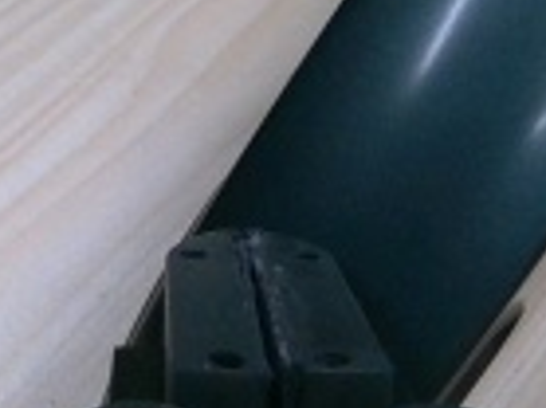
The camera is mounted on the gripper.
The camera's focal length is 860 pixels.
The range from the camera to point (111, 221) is 207 millimeters.
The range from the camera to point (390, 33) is 129 millimeters.
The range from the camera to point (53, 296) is 192 millimeters.
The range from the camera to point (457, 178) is 124 millimeters.
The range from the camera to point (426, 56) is 126 millimeters.
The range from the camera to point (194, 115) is 230 millimeters.
